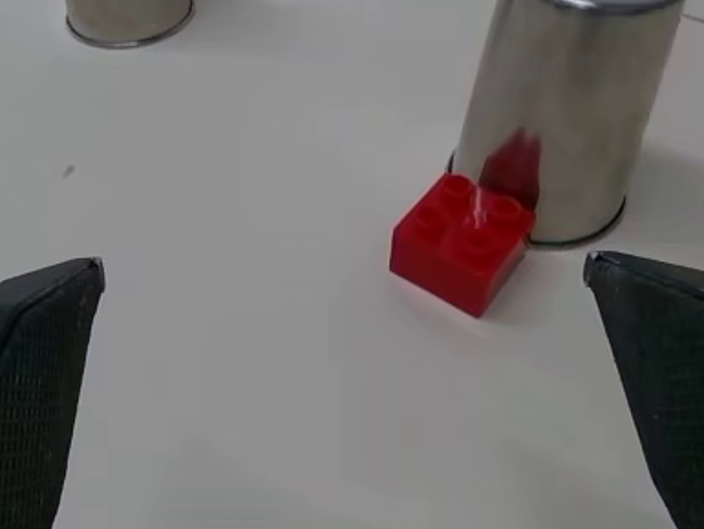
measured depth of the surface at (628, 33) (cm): 18.9
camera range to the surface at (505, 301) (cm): 22.2
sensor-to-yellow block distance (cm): yellow block not visible
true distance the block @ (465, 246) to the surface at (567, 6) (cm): 6.8
